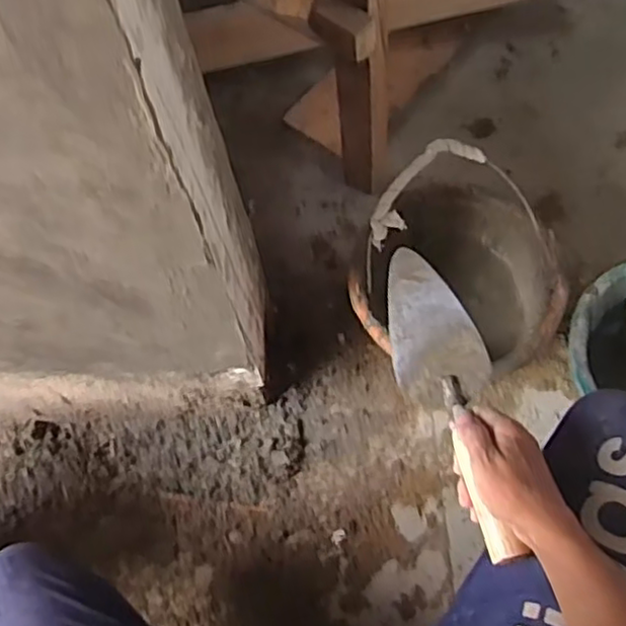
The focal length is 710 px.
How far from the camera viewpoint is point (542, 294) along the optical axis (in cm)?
83.7

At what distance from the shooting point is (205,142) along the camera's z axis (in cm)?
59.8

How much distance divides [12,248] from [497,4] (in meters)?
0.923

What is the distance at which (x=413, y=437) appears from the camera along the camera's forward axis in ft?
3.003

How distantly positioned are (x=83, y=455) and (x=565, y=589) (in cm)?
63.7

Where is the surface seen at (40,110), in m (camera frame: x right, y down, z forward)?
(-0.161, -0.119, 0.424)

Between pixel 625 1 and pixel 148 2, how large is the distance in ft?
3.427

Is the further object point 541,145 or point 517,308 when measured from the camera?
point 541,145

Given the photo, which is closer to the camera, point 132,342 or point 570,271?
point 132,342

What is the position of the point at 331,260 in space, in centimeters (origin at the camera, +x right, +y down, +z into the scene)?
(2.8, -7.6, 103.5)

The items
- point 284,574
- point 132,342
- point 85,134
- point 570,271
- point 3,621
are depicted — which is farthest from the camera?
point 570,271

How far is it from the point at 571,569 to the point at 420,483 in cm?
37.6

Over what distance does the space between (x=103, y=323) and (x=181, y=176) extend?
0.234 m

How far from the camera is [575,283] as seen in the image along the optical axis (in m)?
1.012

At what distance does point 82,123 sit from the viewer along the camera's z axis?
0.432 m

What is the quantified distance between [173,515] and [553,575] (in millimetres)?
511

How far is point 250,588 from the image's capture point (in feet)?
2.779

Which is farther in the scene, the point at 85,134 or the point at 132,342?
the point at 132,342

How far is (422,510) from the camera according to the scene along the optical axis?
0.876 meters

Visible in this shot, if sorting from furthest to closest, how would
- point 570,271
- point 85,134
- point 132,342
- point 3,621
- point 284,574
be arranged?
point 570,271 → point 284,574 → point 132,342 → point 3,621 → point 85,134

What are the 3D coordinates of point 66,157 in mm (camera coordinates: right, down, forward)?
(-159, -100, 462)

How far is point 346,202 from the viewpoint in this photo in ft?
3.552

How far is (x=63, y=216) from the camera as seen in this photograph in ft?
1.720
